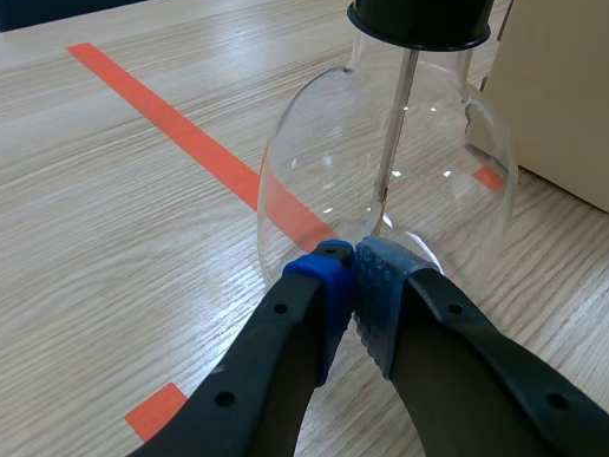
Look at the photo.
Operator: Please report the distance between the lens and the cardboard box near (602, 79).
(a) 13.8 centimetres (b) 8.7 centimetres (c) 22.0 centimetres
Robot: (c)
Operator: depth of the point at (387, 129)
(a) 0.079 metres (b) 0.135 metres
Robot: (b)
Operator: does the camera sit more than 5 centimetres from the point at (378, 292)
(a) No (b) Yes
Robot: (b)
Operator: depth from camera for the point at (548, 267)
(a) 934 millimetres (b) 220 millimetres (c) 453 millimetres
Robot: (b)
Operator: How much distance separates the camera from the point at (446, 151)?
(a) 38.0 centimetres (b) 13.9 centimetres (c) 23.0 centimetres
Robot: (b)
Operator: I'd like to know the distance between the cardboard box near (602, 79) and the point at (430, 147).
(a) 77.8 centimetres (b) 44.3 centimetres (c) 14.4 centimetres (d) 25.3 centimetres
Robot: (c)
